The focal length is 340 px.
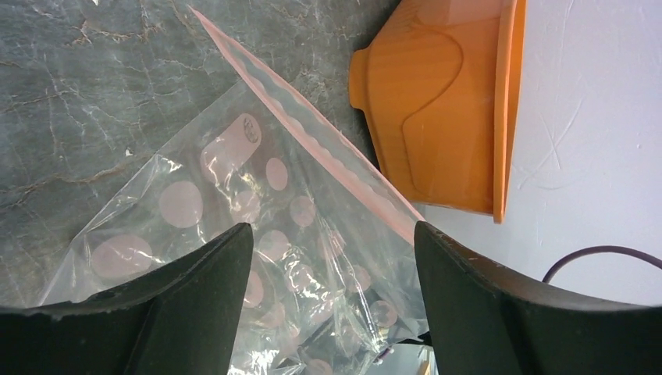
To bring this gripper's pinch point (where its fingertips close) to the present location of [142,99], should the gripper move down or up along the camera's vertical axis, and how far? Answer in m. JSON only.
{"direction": "up", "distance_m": 0.068}

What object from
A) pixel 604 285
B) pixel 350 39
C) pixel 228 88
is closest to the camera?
pixel 228 88

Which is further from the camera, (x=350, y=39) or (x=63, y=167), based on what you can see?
(x=350, y=39)

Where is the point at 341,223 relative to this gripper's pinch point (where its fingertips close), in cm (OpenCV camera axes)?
(0.8, 2.0, 22.3)

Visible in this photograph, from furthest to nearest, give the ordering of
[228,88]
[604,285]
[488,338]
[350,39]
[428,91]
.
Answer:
1. [604,285]
2. [350,39]
3. [428,91]
4. [228,88]
5. [488,338]

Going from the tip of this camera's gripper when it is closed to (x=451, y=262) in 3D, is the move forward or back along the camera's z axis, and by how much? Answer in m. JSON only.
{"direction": "back", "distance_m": 0.048}

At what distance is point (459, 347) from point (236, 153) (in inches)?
7.91

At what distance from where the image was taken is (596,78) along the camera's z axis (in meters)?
0.605

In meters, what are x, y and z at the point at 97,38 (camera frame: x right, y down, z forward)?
(-0.118, -0.074, 0.165)

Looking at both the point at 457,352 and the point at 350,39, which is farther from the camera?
the point at 350,39

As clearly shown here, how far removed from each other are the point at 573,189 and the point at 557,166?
55 millimetres

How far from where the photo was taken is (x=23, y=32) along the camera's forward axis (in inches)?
5.57

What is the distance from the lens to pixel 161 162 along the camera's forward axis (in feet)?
0.655

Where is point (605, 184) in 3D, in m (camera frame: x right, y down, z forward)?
(0.506, -0.007, 0.627)

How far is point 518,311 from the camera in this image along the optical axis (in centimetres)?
6.5

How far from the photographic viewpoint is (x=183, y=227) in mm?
214

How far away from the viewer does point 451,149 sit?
364 mm

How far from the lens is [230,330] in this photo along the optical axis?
119mm

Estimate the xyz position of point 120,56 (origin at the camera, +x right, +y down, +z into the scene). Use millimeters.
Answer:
(-113, -69, 175)

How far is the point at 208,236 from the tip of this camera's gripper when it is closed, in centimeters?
12.0

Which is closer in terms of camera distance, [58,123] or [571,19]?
[58,123]

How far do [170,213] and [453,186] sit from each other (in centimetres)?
31.0

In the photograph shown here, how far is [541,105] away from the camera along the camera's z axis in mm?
654

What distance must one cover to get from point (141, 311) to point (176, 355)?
20 millimetres

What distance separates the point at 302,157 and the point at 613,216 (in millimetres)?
644

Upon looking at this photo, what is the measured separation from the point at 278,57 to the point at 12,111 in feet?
0.602

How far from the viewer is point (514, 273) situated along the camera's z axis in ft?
0.298
